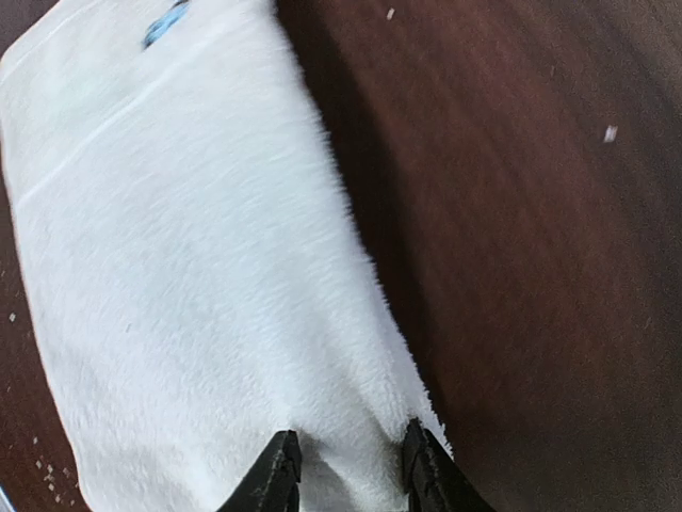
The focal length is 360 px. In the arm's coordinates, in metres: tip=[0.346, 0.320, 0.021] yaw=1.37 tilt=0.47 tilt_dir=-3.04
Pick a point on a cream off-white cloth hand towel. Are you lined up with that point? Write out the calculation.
Cream off-white cloth hand towel: pixel (211, 317)
Spot straight below the gripper: (352, 445)
Error right in the image ≈ -0.043 m
Error up in the image ≈ 0.036 m
Image right, in the arm's axes = (cos(yaw), sin(yaw)) = (cos(1.37), sin(1.37)) = (0.199, 0.980)
Image up, in the arm's axes = (-sin(yaw), cos(yaw)) = (-0.980, 0.199)
Move = error right × image right + error up × image up = -0.043 × (0.199, 0.980) + 0.036 × (-0.980, 0.199) = (-0.044, -0.035) m
Target = tip + move = (0.346, 0.320) + (-0.044, -0.035) = (0.302, 0.285) m
Length of the move = √((-0.044)² + (-0.035)²) = 0.056 m
Lined up (within 0.02 m)? 0.056 ≥ 0.02, so no
